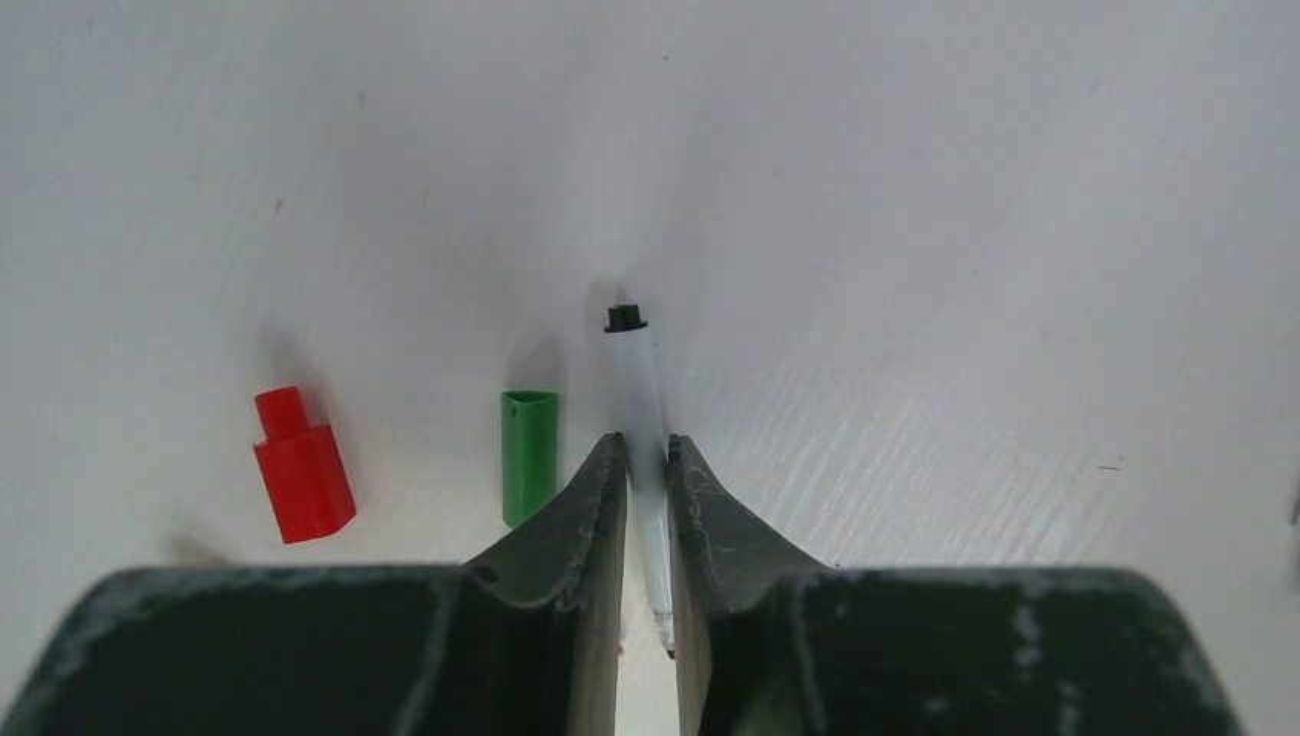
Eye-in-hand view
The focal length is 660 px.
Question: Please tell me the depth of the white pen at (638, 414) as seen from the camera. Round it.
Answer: 15 centimeters.

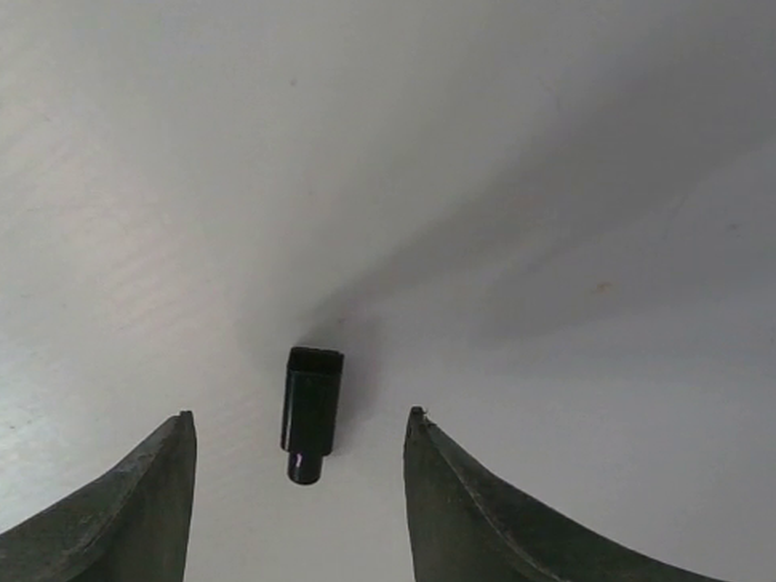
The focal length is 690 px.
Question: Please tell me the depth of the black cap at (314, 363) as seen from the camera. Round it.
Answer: 16 centimeters.

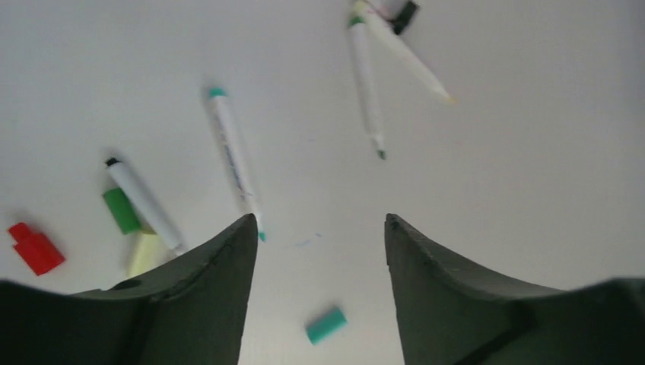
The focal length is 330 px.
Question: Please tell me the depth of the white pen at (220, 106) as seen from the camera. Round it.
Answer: 23 centimeters.

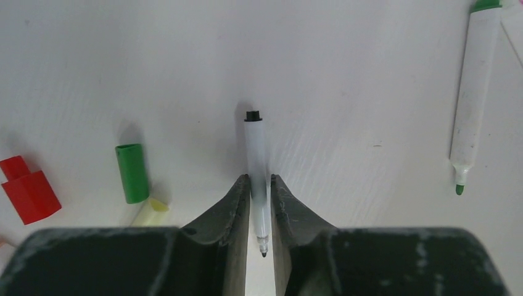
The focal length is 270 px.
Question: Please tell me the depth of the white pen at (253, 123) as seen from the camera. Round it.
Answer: 14 centimeters.

